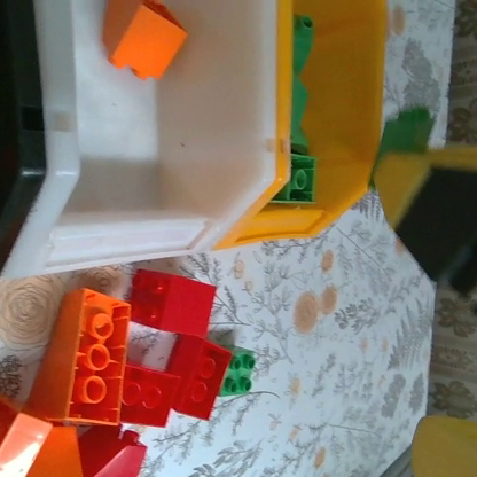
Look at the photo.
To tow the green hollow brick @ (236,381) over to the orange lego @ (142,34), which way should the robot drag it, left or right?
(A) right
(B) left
B
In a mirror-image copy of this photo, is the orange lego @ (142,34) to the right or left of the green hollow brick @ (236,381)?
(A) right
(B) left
A
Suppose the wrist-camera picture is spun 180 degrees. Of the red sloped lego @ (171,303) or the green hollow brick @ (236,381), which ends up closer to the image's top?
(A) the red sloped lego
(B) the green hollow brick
B
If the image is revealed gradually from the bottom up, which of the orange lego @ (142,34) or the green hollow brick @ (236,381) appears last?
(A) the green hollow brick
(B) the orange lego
B
